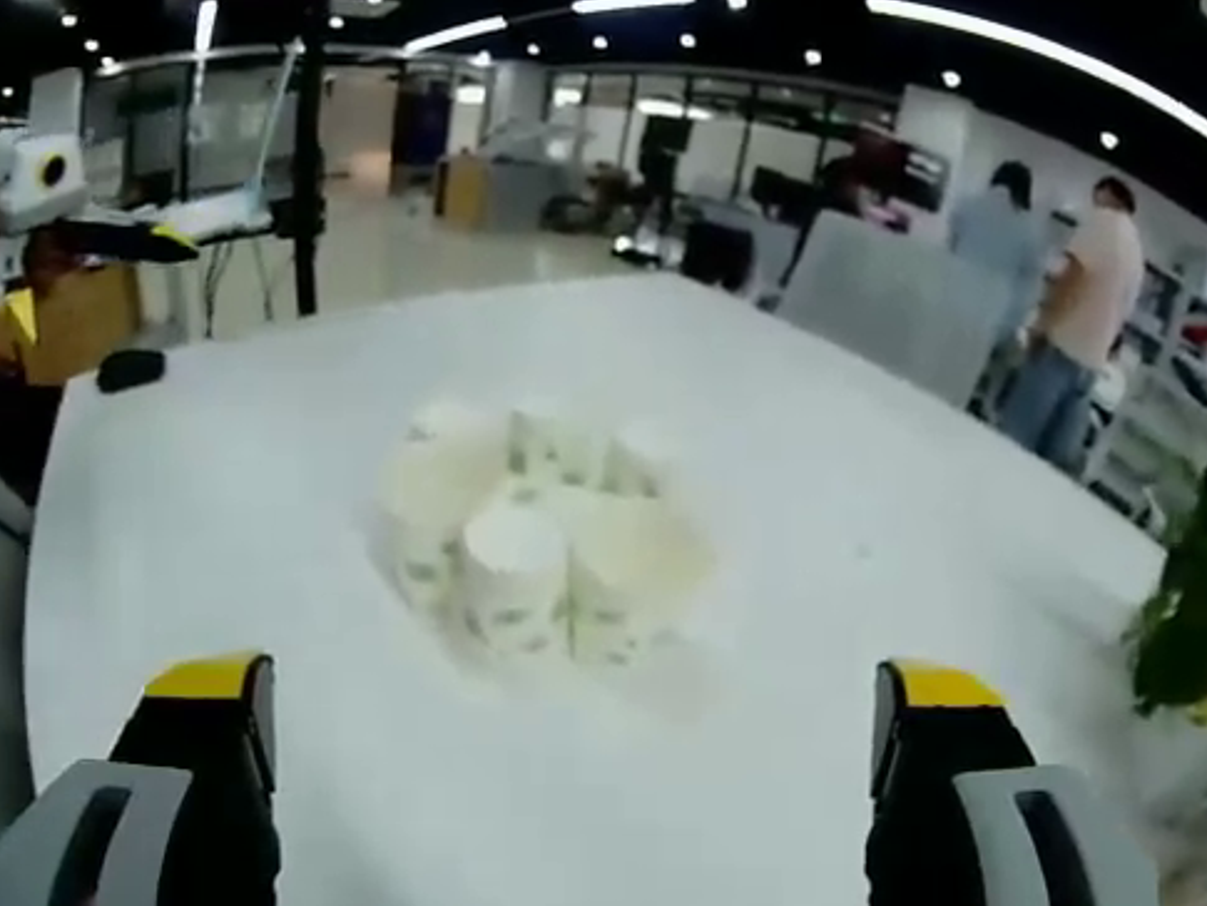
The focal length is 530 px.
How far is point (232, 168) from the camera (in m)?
4.20
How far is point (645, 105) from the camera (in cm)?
492.2
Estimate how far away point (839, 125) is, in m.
4.09
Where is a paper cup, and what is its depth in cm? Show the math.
Position in the image: (511, 548)
Edges: (459, 581), (566, 581)
Size in pixels = 566 - 459 = 107 px
True size ≈ 5.3 cm
Depth = focal length × true size / size in pixels = 530 × 5.3 / 107 = 26.3 cm
